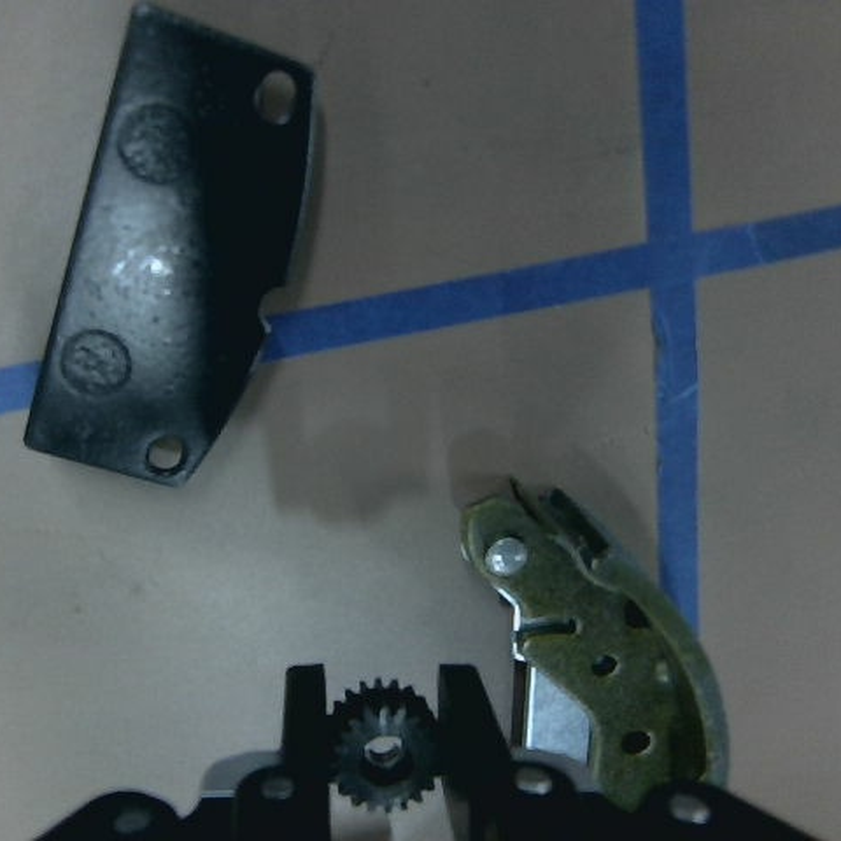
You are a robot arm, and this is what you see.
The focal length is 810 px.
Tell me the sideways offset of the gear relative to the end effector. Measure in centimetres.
0.3 centimetres right
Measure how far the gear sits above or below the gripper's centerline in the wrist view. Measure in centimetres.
0.4 centimetres down
